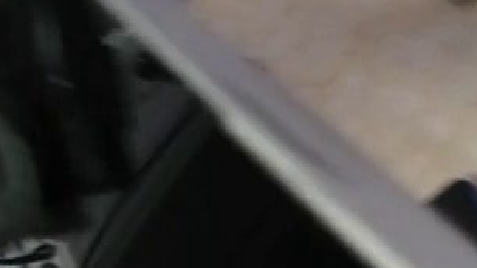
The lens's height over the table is 29.8 cm.
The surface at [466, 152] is 0.0 cm above the table.
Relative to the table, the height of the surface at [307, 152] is 25.5 cm.
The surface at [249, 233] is 25.2 cm above the table.
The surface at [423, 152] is 0.0 cm above the table.
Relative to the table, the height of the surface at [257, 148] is 25.8 cm.
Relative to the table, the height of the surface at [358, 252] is 25.4 cm.
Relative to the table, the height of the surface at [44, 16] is 26.4 cm.
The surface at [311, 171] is 25.6 cm above the table.
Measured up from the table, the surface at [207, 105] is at 26.0 cm.
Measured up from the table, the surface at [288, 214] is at 25.4 cm.
